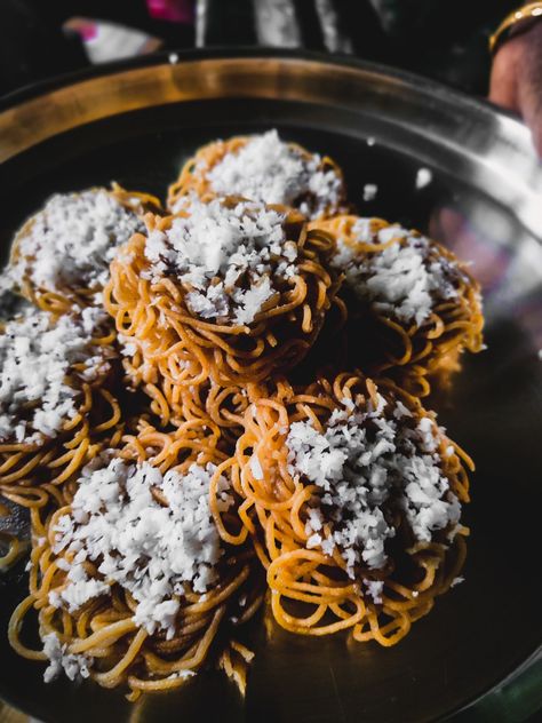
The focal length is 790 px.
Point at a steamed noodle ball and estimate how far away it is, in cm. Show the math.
Location: (142, 571)
Opposite edges: (103, 685), (190, 429)
Size in pixels = √((190 − 103)² + (685 − 429)²) = 270 px
Physical size ≈ 7.2 cm
Depth = focal length × physical size / size in pixels = 790 × 7.2 / 270 = 21.1 cm
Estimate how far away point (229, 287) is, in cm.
21.1
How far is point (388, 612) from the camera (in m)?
0.217
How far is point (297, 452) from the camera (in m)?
0.216
